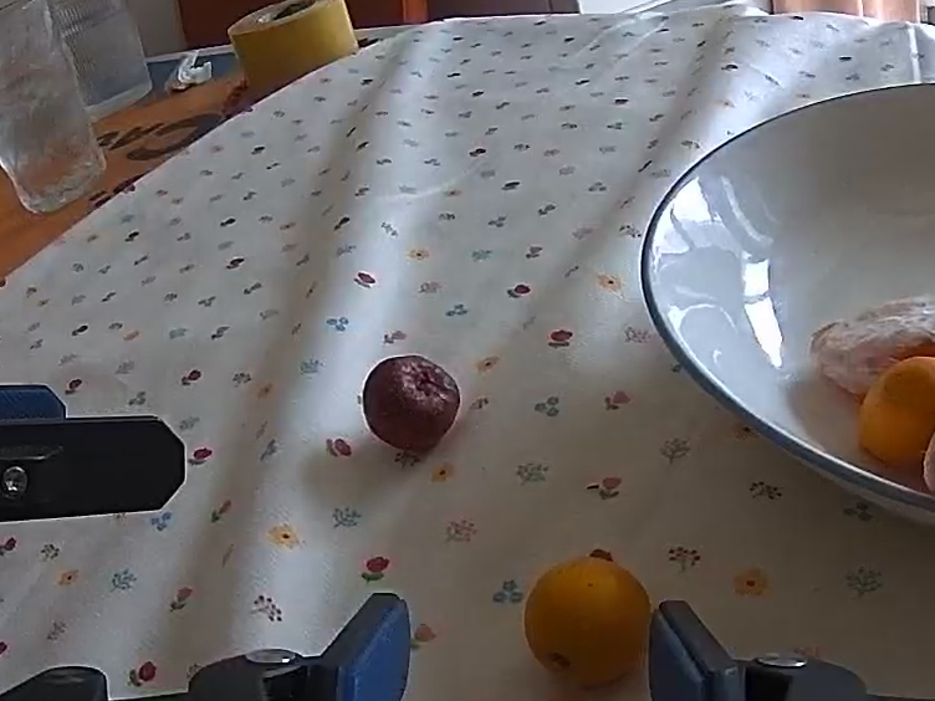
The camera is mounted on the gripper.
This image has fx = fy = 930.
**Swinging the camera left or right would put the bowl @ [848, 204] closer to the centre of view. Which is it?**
right

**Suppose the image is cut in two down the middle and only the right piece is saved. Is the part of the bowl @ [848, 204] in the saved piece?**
yes

